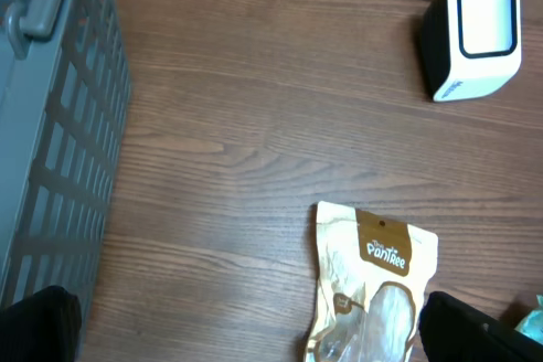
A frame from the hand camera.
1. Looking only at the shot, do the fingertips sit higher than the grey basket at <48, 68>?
No.
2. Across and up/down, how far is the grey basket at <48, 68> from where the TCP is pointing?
3.6 inches left and 1.8 inches up.
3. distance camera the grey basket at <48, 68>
About 6.4 inches.
